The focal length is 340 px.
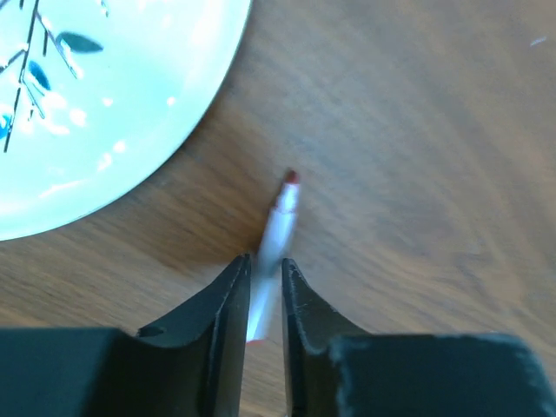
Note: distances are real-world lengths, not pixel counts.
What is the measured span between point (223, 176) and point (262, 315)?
0.070m

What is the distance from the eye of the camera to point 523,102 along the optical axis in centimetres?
14.7

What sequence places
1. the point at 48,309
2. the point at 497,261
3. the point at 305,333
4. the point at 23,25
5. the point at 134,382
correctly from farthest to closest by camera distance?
the point at 497,261 → the point at 48,309 → the point at 23,25 → the point at 305,333 → the point at 134,382

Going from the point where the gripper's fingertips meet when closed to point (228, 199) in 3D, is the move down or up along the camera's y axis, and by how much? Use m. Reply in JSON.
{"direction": "up", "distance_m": 0.029}

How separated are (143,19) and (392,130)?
101 mm

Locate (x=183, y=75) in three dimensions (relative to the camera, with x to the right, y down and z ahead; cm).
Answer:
(-3.3, -4.6, 11.3)

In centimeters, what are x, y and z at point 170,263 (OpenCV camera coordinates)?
(-5.0, 2.3, 14.9)

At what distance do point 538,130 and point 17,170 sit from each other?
0.214m

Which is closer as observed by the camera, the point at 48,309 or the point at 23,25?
the point at 23,25

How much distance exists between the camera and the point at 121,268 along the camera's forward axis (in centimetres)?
14.6

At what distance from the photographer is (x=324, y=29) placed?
0.125 m

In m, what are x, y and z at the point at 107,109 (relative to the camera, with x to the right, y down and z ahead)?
(-0.060, -0.035, 0.115)

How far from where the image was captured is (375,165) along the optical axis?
0.147m

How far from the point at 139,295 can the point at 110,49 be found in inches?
3.97

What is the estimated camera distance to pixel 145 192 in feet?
0.447

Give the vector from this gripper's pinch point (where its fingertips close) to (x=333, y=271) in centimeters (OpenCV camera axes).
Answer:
(3.2, 0.5, 1.5)

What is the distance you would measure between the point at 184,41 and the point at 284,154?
0.179ft

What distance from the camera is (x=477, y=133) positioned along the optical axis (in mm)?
149

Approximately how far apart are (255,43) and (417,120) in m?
0.073

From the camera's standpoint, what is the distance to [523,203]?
0.545ft

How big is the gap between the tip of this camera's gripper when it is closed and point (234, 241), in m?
0.018

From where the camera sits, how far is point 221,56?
0.111m

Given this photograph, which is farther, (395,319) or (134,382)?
(395,319)

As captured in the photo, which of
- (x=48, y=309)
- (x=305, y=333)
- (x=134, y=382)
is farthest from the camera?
(x=48, y=309)

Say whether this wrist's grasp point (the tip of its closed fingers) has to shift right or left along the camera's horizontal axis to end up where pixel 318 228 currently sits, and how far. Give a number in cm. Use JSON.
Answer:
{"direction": "right", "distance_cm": 2.4}

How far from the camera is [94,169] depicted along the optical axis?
11.9 cm

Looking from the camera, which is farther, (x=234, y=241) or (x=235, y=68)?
(x=234, y=241)
